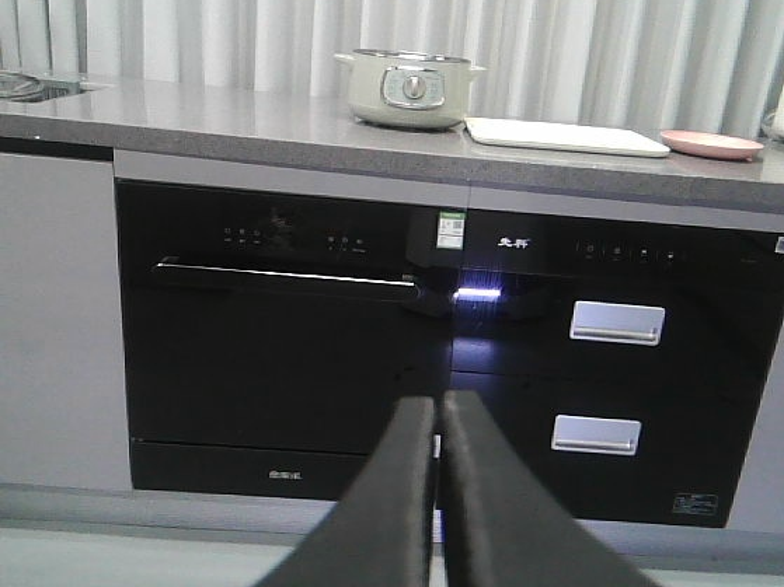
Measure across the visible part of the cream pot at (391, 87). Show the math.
True size: about 22.8 cm
Edge pixels: (350, 84), (468, 95)
Size in the image = sqrt((468 - 350)^2 + (95 - 84)^2) = 119 px
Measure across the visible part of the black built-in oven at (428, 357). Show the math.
True size: about 114.3 cm
Edge pixels: (126, 333), (762, 384)
Size in the image = sqrt((762 - 126)^2 + (384 - 333)^2) = 638 px
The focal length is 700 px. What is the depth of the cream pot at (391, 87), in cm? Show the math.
Depth = focal length * true size / size in the image = 700 * 22.8 / 119 = 134.1 cm
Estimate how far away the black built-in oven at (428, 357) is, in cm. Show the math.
Depth = focal length * true size / size in the image = 700 * 114.3 / 638 = 125.4 cm
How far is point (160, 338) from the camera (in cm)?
122.3
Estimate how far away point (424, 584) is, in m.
0.070
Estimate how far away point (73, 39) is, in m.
1.663
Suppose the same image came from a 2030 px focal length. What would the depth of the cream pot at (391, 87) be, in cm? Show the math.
Depth = focal length * true size / size in the image = 2030 * 22.8 / 119 = 388.9 cm
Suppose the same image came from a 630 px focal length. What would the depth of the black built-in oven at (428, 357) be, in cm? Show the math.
Depth = focal length * true size / size in the image = 630 * 114.3 / 638 = 112.9 cm
